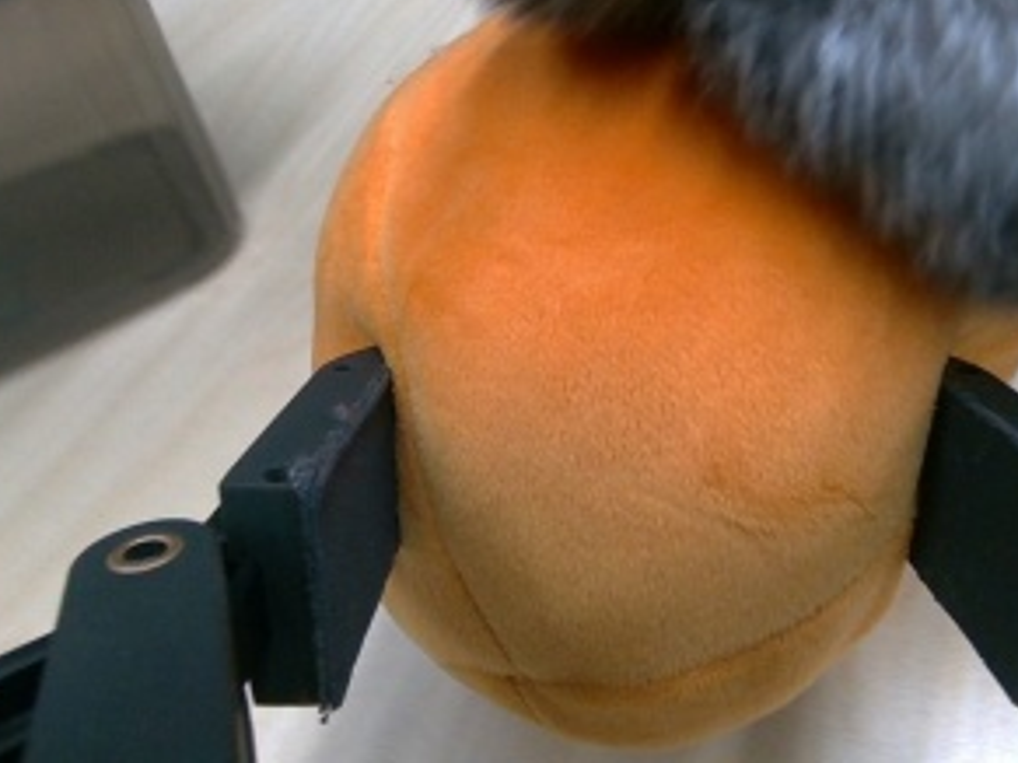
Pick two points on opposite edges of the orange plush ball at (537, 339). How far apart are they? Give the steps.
True size ≈ 7.9 cm
Opposite edges: (340, 192), (886, 600)
Size in the image = √((886 − 340)² + (600 − 192)²) = 682 px
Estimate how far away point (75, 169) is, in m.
0.211
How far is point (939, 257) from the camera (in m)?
0.070
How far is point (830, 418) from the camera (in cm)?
7.2
